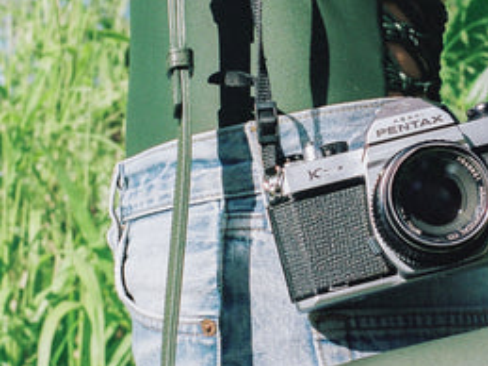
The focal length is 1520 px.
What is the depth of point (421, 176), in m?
0.77
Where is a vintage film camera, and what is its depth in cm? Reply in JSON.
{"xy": [407, 204], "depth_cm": 76.9}
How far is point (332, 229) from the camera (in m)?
0.78
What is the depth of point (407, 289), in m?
0.79
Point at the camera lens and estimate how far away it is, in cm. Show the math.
Pixel: (434, 202)
Edges: (417, 265), (451, 144)
Size in the image = √((451 - 417)² + (265 - 144)²) = 126 px
Actual size ≈ 6.4 cm
Depth = focal length · actual size / size in the image = 1520 · 6.4 / 126 = 77.2 cm
